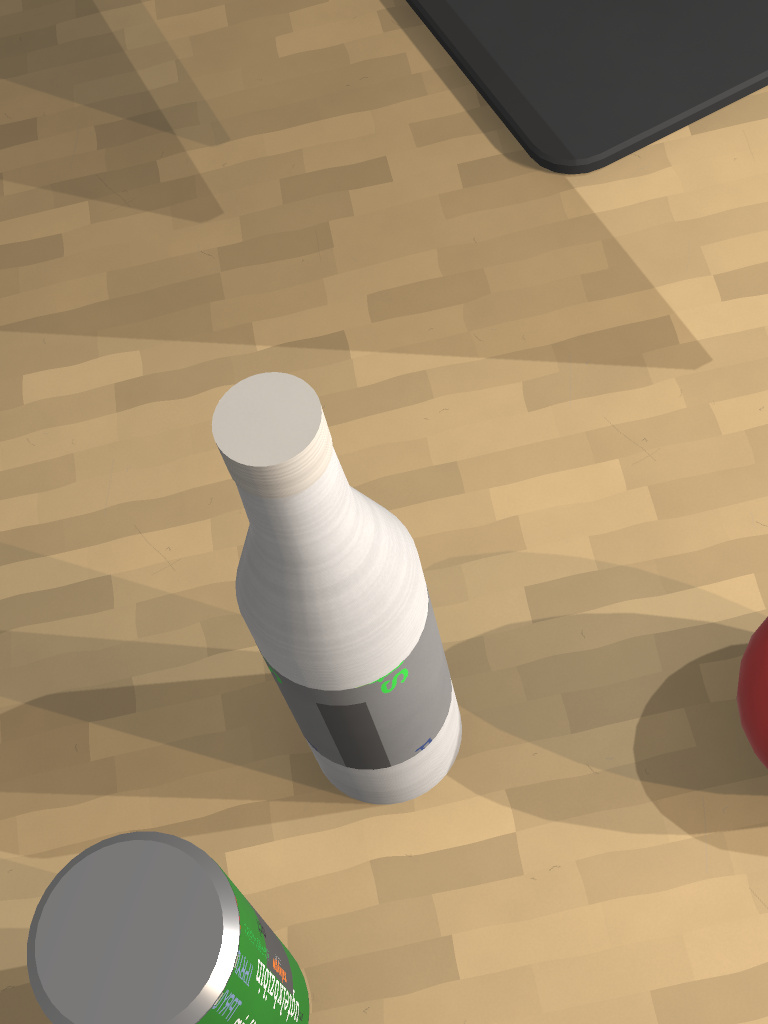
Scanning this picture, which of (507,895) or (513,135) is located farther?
(513,135)

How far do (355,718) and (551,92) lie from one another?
0.37 metres

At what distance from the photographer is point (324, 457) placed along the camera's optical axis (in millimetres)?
410

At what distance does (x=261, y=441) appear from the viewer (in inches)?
15.77

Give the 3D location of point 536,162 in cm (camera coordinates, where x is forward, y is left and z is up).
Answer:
(73.7, -7.4, 17.0)

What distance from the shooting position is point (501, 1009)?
54.4 cm

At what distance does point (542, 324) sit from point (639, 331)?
44 mm

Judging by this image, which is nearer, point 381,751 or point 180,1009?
point 180,1009

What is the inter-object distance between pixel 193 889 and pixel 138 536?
0.781ft

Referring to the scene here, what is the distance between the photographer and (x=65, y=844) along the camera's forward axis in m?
0.60

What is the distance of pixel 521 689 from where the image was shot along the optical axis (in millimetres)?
604

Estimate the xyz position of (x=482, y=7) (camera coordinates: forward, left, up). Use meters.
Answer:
(0.781, -0.051, 0.261)

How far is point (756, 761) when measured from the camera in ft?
1.89

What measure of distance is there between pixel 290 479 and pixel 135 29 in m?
0.50

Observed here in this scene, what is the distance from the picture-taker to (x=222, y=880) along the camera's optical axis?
0.46 meters

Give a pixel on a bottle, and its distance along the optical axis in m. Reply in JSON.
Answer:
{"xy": [336, 599], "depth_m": 0.453}

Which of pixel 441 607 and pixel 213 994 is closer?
pixel 213 994

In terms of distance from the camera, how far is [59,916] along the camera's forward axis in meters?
0.46
